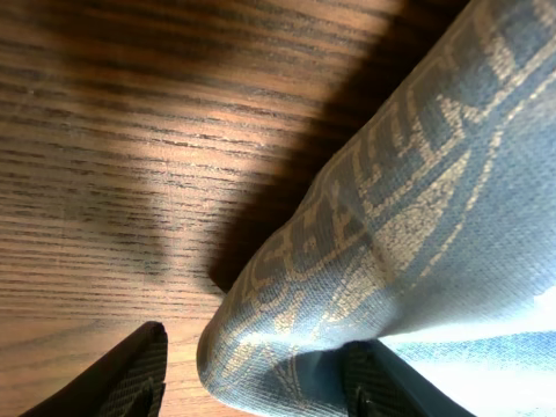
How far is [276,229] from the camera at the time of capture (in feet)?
0.310

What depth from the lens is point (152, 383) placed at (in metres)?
0.083

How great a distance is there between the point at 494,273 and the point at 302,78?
0.190ft

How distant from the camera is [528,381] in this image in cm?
12.5

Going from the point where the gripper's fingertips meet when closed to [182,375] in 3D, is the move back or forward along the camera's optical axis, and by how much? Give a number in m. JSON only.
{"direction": "forward", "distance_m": 0.045}

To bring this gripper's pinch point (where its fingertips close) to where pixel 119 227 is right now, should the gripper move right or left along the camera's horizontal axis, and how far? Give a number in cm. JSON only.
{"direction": "left", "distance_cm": 3.1}

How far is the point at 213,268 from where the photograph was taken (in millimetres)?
100

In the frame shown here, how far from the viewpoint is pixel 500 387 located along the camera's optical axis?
0.415ft

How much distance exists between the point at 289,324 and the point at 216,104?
0.050 m

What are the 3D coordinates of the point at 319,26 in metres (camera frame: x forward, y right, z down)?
(0.063, 0.007, -0.030)

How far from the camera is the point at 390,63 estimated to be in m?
0.070

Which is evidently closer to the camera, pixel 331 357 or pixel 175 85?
pixel 175 85

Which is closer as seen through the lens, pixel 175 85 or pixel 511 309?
pixel 175 85

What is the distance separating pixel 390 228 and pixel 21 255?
0.278 feet

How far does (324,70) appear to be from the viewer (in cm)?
6.8

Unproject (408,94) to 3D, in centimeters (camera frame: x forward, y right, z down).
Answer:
(6.6, 2.2, -2.0)

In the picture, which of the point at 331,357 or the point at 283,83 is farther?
the point at 331,357

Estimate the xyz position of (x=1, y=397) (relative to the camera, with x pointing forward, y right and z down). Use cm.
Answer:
(13.1, -10.1, 6.9)

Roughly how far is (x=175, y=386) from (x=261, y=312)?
0.084m

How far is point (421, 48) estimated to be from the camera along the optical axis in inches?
2.71

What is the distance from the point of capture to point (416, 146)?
66mm

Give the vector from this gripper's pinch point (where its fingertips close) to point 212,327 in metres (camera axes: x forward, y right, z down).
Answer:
(0.000, -0.011, -0.004)

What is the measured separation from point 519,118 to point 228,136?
5.0 centimetres

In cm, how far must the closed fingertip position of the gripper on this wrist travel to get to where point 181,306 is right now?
2.7
